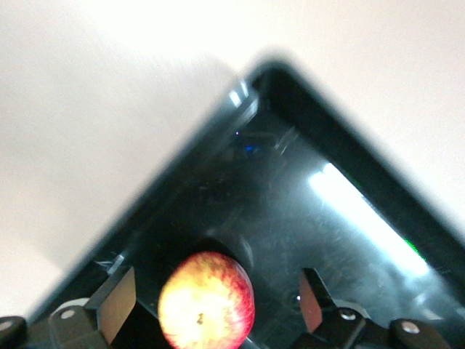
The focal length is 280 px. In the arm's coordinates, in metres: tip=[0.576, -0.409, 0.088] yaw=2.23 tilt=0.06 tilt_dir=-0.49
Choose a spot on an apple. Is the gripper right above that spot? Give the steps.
Apple: pixel (207, 299)
Spot straight below the gripper: (228, 234)
Offset right in the picture ≈ -0.011 m
Offset up in the picture ≈ -0.027 m
Picture right, in the arm's axes = (cos(yaw), sin(yaw)) = (cos(2.23), sin(2.23)) = (-0.612, 0.790)
Picture up, in the arm's axes = (-sin(yaw), cos(yaw)) = (-0.790, -0.612)
Move = offset right * picture right + offset up * picture up = -0.011 * (-0.612, 0.790) + (-0.027) * (-0.790, -0.612) = (0.028, 0.008) m
Target = tip + move = (0.576, -0.409) + (0.028, 0.008) = (0.604, -0.401) m
Distance to move = sqrt(0.028^2 + 0.008^2) = 0.029 m
Lined up (within 0.02 m)? 0.029 >= 0.02, so no
